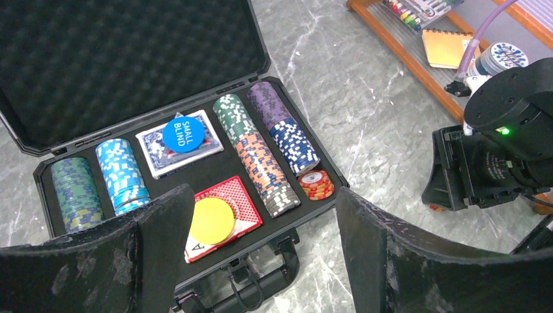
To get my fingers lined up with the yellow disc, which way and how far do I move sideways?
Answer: 0.061m to the left.
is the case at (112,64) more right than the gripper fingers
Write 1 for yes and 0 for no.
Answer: 0
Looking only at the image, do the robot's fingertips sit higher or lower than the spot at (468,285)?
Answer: Higher.
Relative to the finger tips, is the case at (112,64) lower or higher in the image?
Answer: Higher.
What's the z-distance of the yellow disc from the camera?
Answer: 0.296m.
